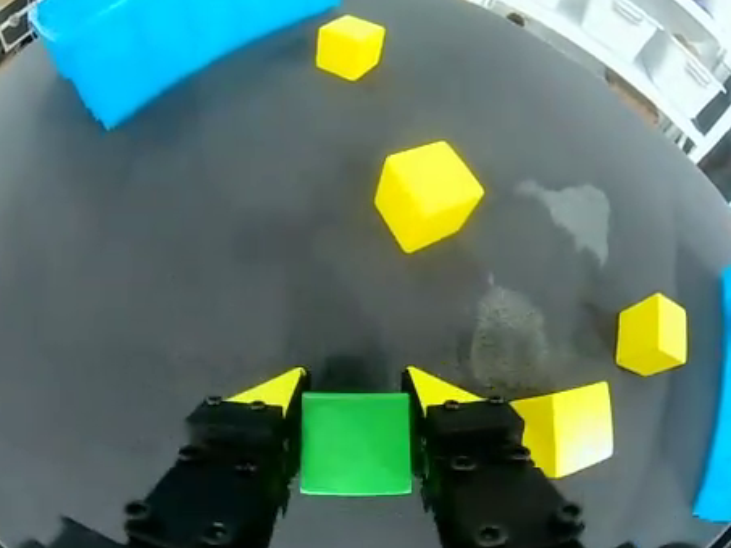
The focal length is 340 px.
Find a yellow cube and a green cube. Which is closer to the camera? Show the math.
Yellow cube: at (430, 192), depth: about 11.6 cm
Green cube: at (354, 431), depth: about 8.4 cm
Compare the depths: 8.4 < 11.6
Answer: green cube
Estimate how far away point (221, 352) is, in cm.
10.8
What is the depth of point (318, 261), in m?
0.130
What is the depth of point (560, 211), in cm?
16.2
